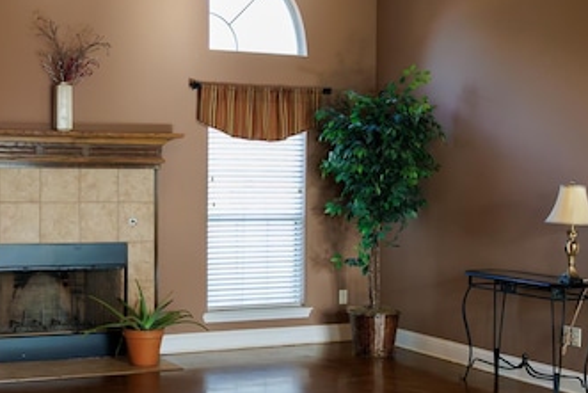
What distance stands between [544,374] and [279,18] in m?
3.30

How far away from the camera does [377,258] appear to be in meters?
7.24

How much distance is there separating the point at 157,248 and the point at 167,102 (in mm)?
1078

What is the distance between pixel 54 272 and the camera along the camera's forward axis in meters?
6.64

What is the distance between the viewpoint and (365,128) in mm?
6798

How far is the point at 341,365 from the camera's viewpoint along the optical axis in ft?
21.9

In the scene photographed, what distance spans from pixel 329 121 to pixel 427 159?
895 millimetres

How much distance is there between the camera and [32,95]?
640cm

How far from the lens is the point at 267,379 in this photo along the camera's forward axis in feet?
20.1

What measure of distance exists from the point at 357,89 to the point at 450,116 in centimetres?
96

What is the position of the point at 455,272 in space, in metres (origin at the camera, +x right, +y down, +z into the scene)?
(1.16, 0.56, 6.94)

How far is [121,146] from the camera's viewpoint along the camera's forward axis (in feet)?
21.7

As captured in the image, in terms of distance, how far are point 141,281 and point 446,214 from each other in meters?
2.30

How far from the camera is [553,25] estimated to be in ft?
20.2

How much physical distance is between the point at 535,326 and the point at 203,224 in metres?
2.47

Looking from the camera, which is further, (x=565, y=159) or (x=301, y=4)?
(x=301, y=4)

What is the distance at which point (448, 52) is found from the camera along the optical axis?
23.0 ft

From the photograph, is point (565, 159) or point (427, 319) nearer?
point (565, 159)

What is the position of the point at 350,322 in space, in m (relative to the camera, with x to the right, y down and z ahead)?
(0.44, 0.98, 7.32)

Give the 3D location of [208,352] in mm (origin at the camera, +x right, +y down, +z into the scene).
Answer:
(-637, 1167, 6970)
